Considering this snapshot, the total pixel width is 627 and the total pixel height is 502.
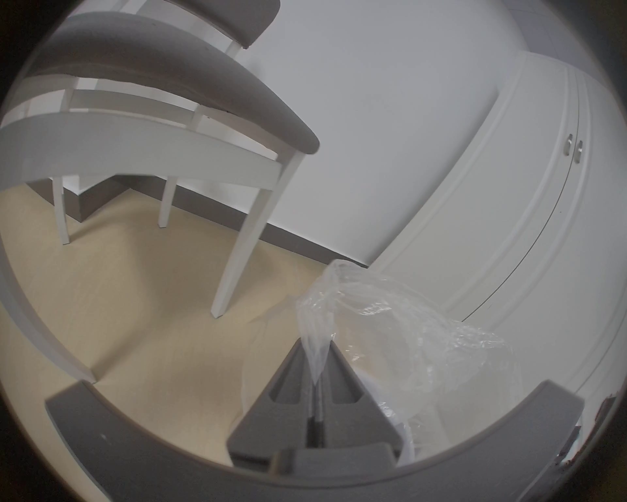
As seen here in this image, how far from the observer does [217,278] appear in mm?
468

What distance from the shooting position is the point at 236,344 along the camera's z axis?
0.356 meters

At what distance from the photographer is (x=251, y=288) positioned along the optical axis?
0.519m

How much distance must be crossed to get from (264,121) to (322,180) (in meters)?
0.572

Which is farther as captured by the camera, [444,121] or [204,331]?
[444,121]

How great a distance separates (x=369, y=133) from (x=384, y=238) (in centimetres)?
55.7

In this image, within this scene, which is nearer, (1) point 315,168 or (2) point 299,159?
(2) point 299,159

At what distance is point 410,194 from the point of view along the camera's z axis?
76.2 cm

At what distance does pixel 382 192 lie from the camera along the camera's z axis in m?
0.729

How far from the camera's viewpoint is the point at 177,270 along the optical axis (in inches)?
15.57

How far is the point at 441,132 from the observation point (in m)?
0.562

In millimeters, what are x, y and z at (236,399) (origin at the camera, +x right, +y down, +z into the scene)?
(-157, 304, 259)

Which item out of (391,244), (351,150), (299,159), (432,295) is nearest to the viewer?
(299,159)

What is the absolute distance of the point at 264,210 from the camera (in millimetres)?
246

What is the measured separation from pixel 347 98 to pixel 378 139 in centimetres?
20.2

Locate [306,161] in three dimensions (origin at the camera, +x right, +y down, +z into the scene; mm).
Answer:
(-26, -338, 591)

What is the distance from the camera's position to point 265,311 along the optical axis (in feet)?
1.580

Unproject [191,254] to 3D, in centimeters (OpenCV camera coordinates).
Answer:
(-38.5, 0.8, 46.7)

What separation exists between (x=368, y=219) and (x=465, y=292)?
0.544m

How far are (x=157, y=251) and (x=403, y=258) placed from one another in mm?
825

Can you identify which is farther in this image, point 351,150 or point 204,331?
point 351,150

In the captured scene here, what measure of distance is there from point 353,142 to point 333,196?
9.16 inches

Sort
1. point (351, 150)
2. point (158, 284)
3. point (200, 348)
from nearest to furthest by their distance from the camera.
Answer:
1. point (200, 348)
2. point (158, 284)
3. point (351, 150)
